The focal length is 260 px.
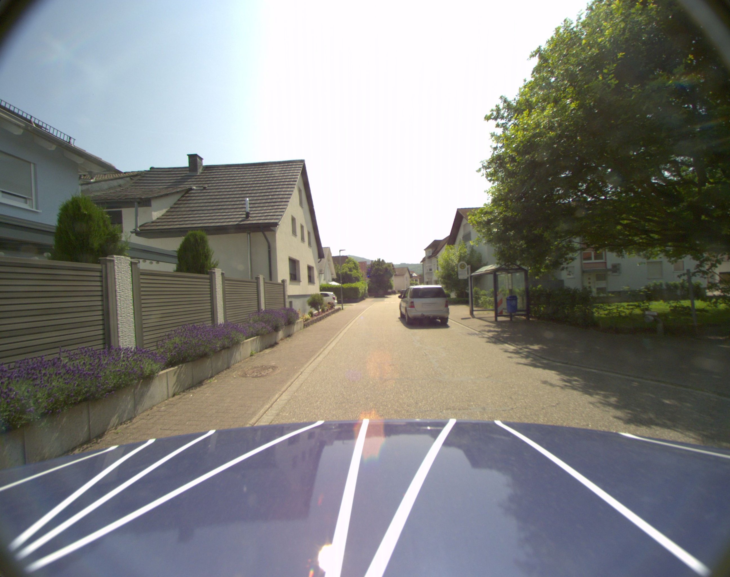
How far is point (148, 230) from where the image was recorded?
11.0m

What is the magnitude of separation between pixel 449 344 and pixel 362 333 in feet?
11.9

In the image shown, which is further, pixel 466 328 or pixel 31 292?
pixel 466 328

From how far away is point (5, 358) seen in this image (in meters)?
2.62

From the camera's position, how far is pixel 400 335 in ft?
31.1

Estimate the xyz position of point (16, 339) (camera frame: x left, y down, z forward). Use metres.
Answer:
(3.70, 0.50, 2.71)

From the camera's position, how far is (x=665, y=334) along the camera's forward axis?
674 centimetres

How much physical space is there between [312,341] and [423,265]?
42414mm

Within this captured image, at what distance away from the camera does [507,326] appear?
10320mm

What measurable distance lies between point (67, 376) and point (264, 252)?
8.91 meters

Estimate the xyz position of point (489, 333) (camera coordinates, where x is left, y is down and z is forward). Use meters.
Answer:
(-4.49, 1.52, 9.34)

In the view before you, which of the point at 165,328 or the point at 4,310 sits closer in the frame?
the point at 4,310

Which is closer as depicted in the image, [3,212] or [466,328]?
[3,212]

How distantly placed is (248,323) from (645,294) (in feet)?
86.2

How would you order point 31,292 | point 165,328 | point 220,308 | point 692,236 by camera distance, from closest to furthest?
point 31,292 → point 165,328 → point 220,308 → point 692,236

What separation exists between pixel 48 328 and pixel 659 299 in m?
29.6

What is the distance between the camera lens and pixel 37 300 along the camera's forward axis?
2.90 m

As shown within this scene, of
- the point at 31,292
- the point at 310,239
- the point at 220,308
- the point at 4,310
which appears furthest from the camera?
the point at 310,239

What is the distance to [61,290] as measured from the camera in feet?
10.3

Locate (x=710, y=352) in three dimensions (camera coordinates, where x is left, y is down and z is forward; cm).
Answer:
(-751, 134, 559)

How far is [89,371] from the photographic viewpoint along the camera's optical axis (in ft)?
9.50

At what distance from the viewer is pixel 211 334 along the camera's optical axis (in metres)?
5.67

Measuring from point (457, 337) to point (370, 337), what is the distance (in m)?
3.09
